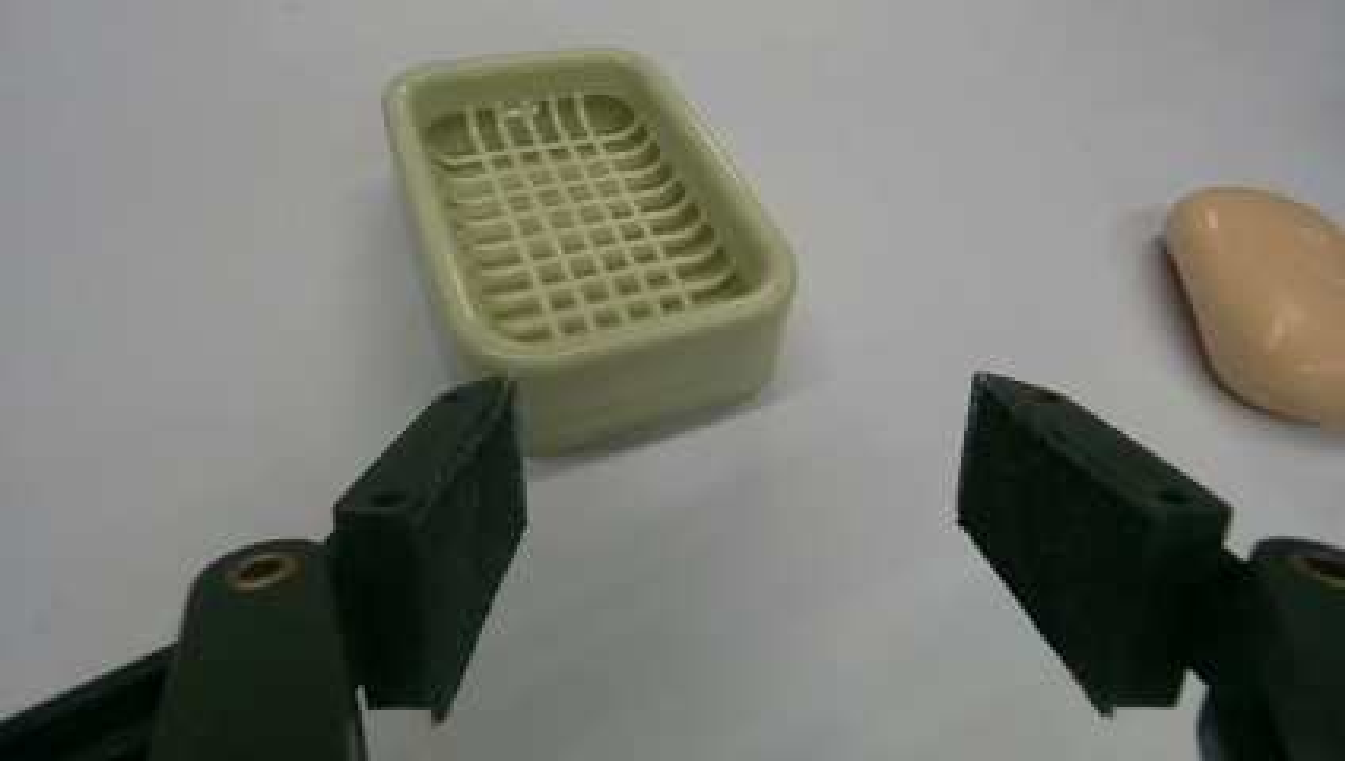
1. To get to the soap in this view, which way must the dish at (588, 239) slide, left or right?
Right
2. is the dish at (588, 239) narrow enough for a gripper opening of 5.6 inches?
Yes
